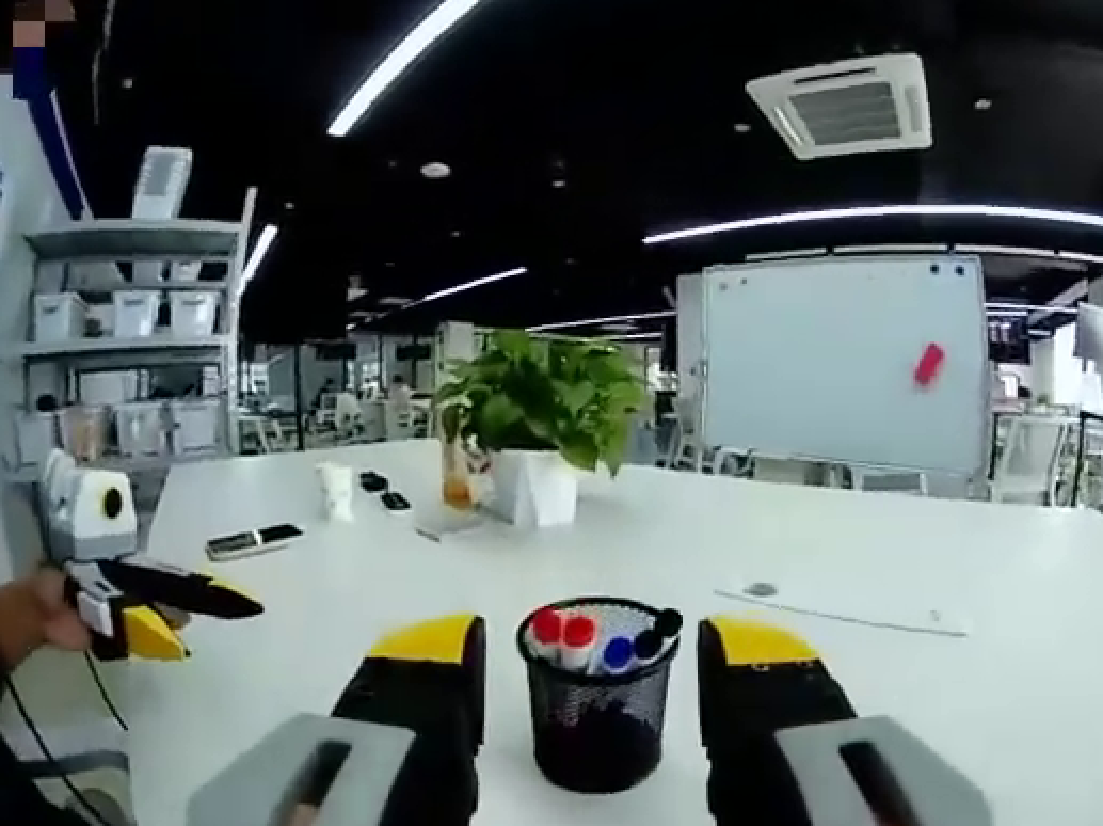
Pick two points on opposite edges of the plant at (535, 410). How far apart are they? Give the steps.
Real span ≈ 17.9 cm
Endpoints: (528, 449), (550, 340)
Span in pixels = sqrt((550 - 528)^2 + (449 - 340)^2) = 111 px
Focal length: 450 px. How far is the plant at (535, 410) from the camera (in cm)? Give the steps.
Depth = focal length * real span / span in pixels = 450 * 17.9 / 111 = 72.6 cm
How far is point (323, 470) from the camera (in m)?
0.706
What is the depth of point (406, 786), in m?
0.043
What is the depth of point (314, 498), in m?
0.870
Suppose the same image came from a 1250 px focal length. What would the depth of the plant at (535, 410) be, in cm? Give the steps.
Depth = focal length * real span / span in pixels = 1250 * 17.9 / 111 = 201.6 cm
